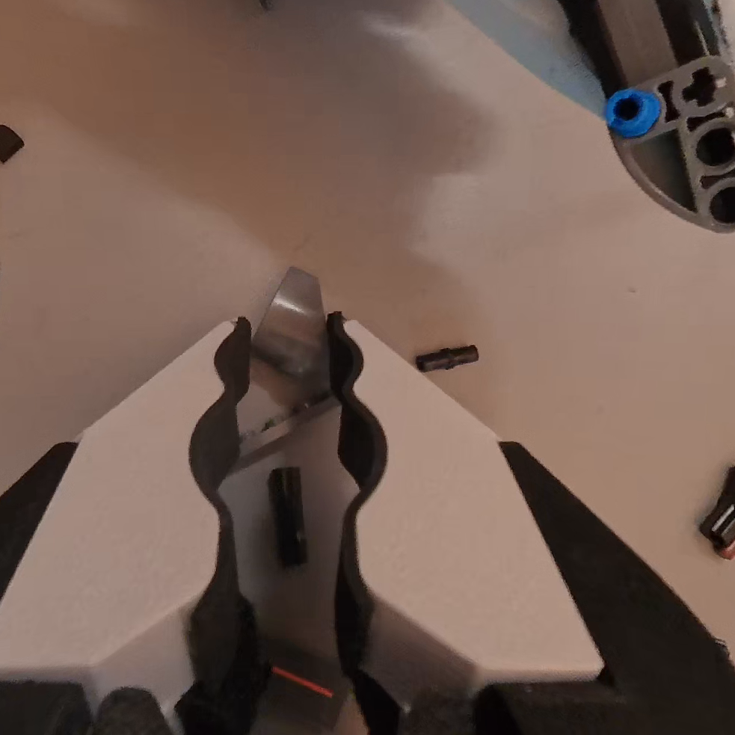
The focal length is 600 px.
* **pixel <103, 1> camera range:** 161 mm
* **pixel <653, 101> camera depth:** 89 mm
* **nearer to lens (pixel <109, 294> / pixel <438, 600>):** pixel <438, 600>
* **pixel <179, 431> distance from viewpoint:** 92 mm
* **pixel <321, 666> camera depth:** 152 mm
